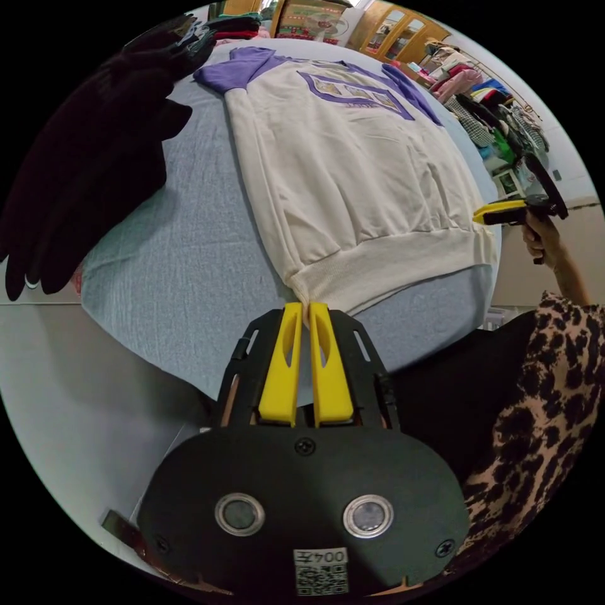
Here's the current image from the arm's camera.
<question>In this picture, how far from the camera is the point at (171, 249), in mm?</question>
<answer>149</answer>
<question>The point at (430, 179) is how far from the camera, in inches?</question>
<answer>7.6</answer>
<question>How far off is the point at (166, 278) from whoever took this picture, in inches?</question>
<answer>5.9</answer>
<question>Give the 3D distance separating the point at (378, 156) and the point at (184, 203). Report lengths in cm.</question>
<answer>25.9</answer>
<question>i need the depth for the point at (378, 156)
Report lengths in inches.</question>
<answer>7.2</answer>
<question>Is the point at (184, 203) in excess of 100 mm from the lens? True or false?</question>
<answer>True</answer>
